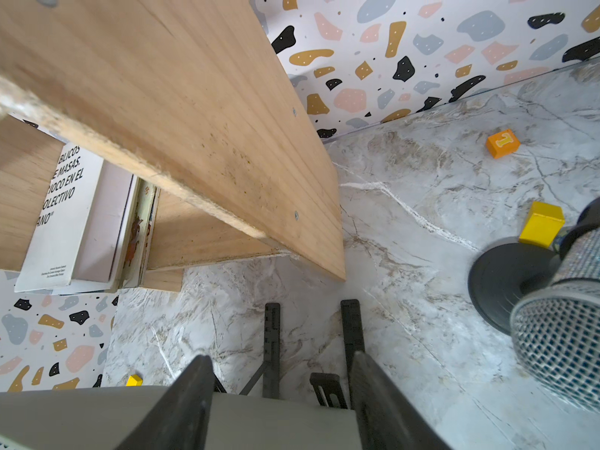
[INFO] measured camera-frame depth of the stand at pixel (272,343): 0.45 m.
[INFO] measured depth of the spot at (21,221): 0.33 m.
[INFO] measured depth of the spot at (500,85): 0.44 m.
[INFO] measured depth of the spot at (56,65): 0.08 m.
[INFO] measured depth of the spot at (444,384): 0.34 m.
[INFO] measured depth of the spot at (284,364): 0.43 m.
